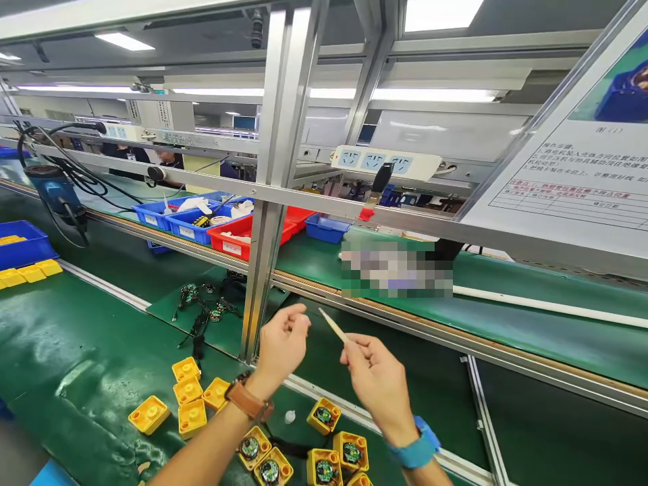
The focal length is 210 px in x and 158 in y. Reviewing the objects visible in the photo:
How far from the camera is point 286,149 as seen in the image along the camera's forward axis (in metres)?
0.253

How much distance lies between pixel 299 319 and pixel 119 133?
31.10 inches

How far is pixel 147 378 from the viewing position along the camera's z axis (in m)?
0.525

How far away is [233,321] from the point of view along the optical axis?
0.720 m

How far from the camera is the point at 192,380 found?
510 mm

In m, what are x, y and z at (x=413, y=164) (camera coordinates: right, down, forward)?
(0.141, -0.170, 0.391)

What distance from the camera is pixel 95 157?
0.330 m

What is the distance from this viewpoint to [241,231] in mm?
440

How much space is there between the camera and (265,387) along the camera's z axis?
26.4 centimetres

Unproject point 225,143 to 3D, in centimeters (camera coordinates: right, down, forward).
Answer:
(-23.7, -31.9, 47.3)

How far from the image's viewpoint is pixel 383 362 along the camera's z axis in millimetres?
302

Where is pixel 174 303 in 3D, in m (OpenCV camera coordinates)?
(-0.602, 0.325, 0.743)

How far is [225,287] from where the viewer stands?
88.7cm

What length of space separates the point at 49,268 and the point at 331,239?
1362mm
